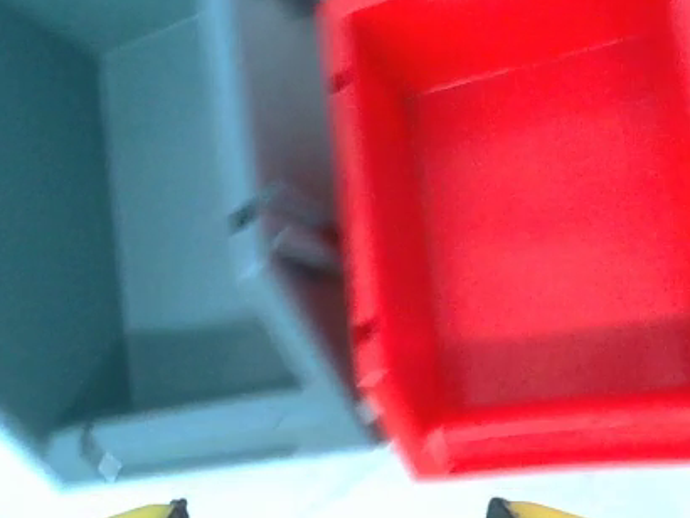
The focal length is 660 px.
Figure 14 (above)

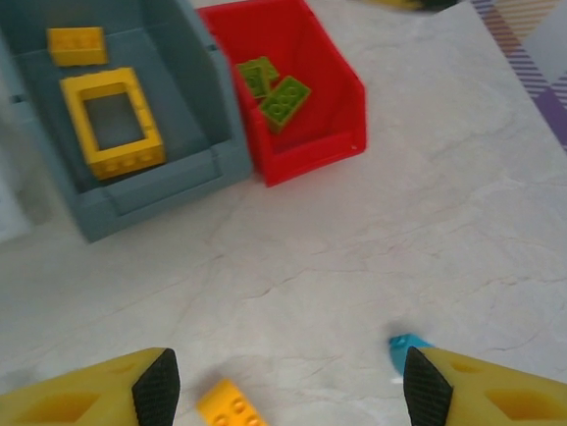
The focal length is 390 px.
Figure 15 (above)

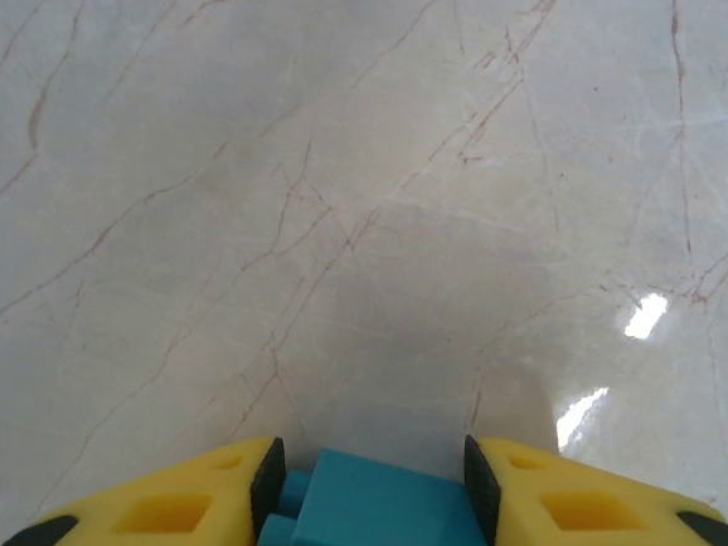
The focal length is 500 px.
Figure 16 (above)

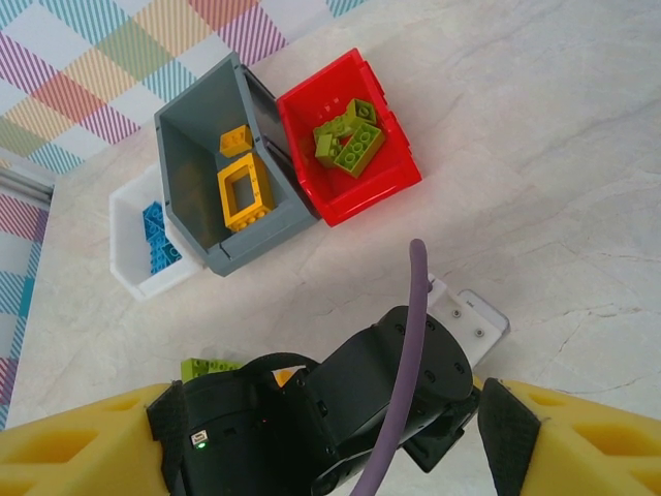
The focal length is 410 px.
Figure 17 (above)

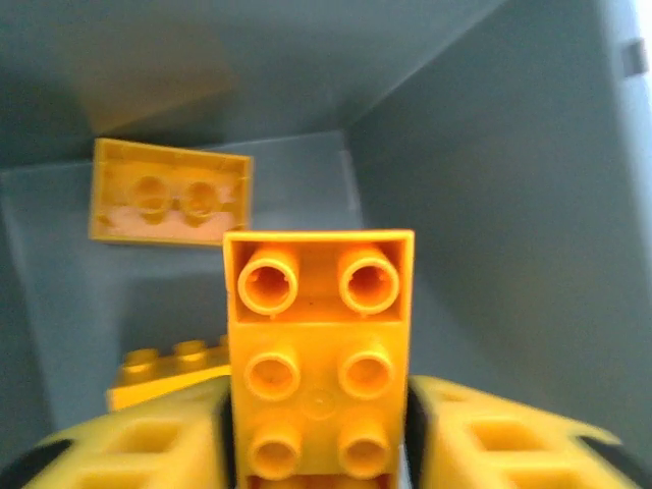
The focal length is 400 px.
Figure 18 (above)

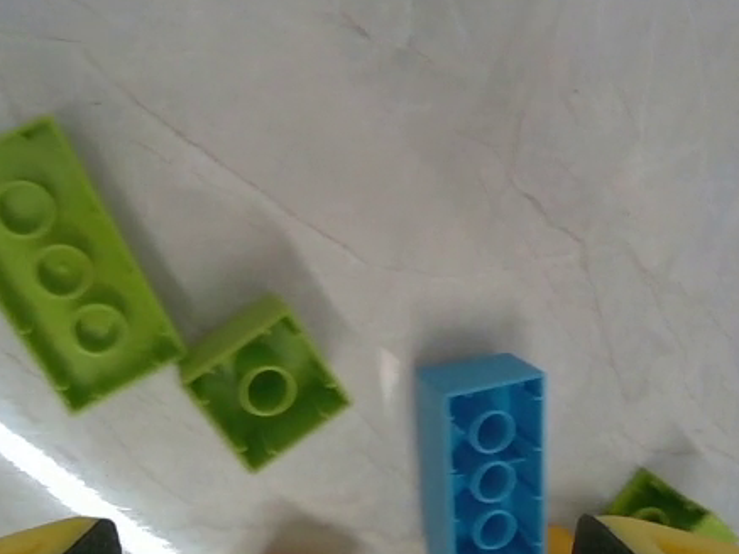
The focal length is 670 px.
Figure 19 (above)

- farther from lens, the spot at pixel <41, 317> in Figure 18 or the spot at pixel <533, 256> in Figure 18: spot at pixel <41, 317> in Figure 18
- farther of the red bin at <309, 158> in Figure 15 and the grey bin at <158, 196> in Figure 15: red bin
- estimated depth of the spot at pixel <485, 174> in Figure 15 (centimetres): 47
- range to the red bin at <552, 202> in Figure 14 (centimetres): 28
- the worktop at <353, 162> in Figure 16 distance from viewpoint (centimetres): 9
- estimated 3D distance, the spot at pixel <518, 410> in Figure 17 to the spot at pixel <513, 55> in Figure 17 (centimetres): 50
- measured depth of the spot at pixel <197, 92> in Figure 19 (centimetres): 16
